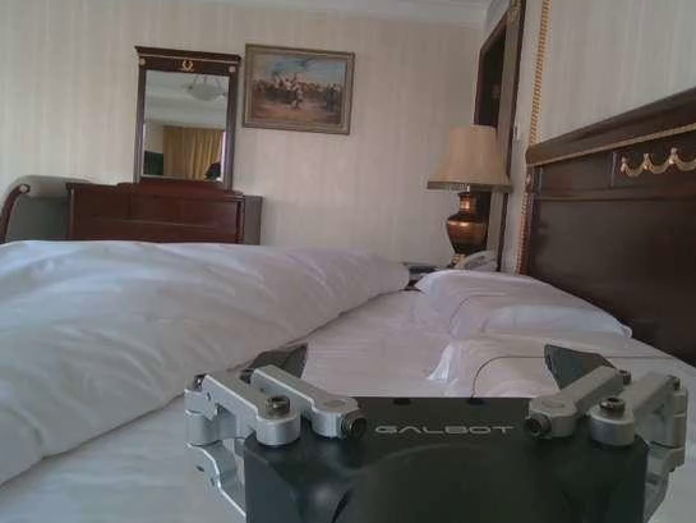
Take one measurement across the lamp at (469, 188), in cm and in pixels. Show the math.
Actual span ≈ 57.3 cm
Edge pixels: (453, 130), (483, 239)
Span in pixels = √((483 - 453)² + (239 - 130)²) = 113 px
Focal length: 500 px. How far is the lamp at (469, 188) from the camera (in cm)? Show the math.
Depth = focal length × actual span / span in pixels = 500 × 57.3 / 113 = 253.5 cm
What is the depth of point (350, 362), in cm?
105.2
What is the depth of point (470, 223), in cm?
248.2
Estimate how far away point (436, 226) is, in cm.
384.0
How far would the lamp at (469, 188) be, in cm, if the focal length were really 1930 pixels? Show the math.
Depth = focal length × actual span / span in pixels = 1930 × 57.3 / 113 = 978.7 cm
